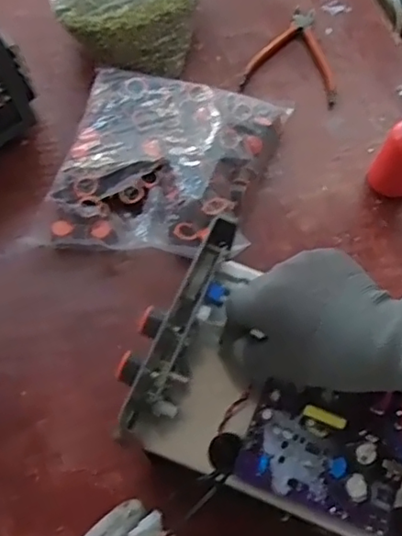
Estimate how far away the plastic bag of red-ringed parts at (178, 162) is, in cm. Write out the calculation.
Edge pixels: (81, 120), (266, 165)
Physical size across the line of sight ≈ 19.3 cm
Size in the image = √((266 - 81)² + (165 - 120)²) = 190 px
Focal length ≈ 590 px
Depth = focal length × physical size / size in the image = 590 × 19.3 / 190 = 59.9 cm
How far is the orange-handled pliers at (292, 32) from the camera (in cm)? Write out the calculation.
Edge pixels: (311, 11), (238, 90)
Physical size across the line of sight ≈ 12.7 cm
Size in the image = √((311 - 238)² + (90 - 11)²) = 108 px
Depth = focal length × physical size / size in the image = 590 × 12.7 / 108 = 69.4 cm
